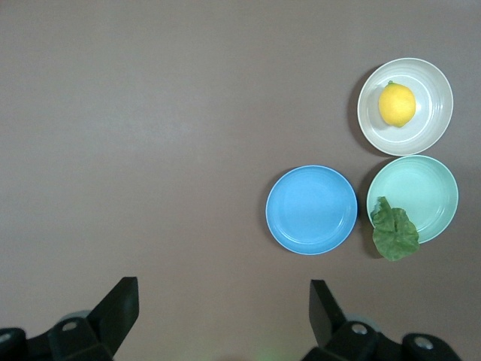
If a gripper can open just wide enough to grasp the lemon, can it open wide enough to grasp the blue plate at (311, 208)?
No.
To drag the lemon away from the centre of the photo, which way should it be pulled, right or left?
Right.
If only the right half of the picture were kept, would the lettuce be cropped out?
No.
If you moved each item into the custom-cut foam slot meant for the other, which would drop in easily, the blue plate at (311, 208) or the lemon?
The lemon.
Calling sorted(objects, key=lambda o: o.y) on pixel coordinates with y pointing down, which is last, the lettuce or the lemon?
The lettuce.
